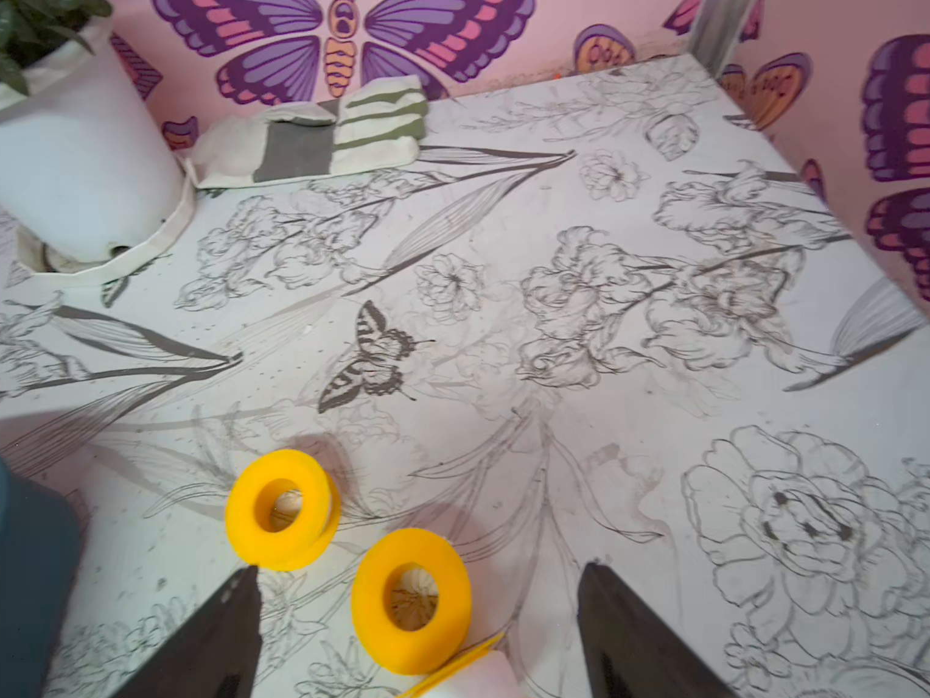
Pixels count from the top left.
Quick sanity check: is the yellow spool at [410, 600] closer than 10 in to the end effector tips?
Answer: yes
